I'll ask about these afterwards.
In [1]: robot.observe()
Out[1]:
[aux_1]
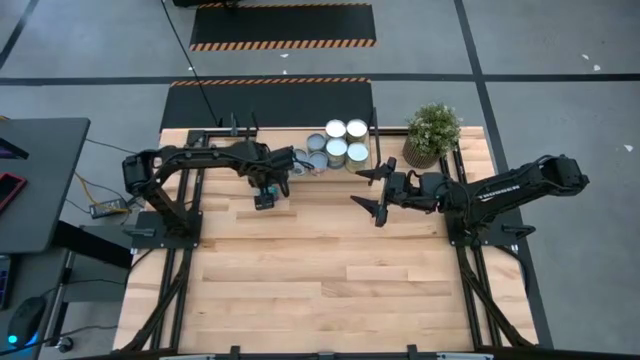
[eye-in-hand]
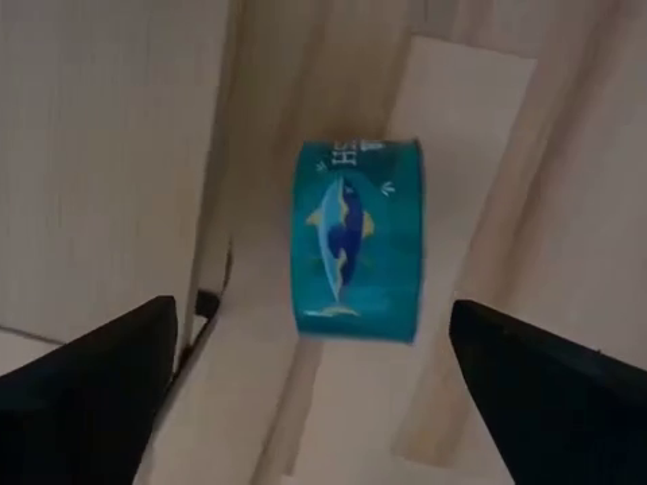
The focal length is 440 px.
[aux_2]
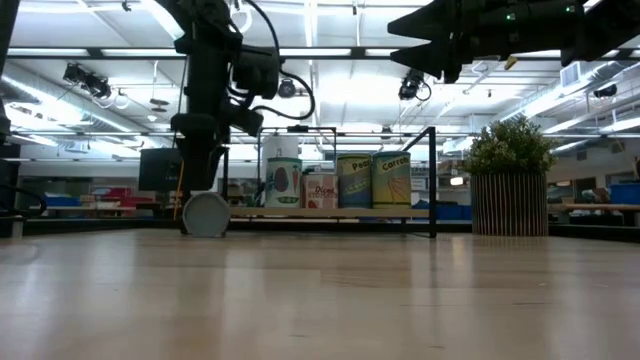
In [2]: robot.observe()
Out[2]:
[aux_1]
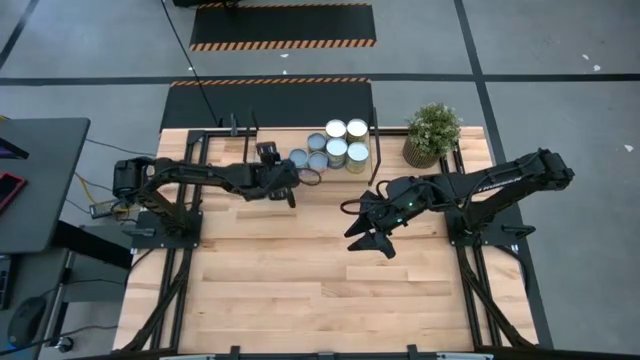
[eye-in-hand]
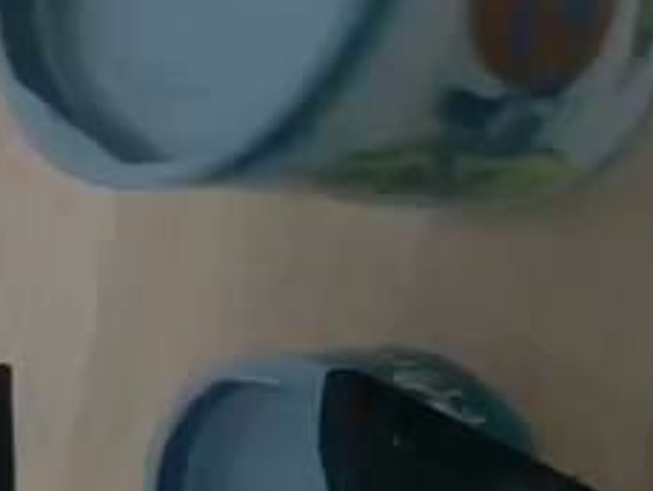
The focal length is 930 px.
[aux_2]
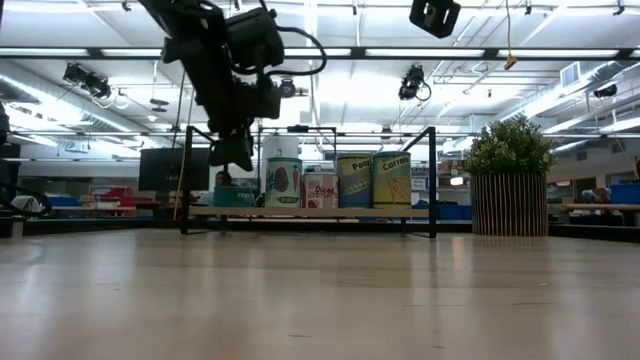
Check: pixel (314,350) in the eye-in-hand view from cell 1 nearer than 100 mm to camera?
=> no
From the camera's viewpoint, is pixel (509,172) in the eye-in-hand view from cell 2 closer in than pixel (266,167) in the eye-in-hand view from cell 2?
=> no
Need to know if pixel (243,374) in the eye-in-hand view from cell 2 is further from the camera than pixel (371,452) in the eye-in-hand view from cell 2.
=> yes
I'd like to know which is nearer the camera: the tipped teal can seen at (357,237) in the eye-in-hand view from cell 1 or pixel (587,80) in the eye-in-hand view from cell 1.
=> tipped teal can seen at (357,237) in the eye-in-hand view from cell 1
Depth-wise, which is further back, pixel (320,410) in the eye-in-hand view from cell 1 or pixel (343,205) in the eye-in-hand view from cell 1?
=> pixel (320,410) in the eye-in-hand view from cell 1
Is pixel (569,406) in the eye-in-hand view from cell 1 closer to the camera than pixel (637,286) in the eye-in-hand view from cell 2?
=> yes
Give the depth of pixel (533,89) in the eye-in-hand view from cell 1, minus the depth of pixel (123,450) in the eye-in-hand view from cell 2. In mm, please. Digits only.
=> -59
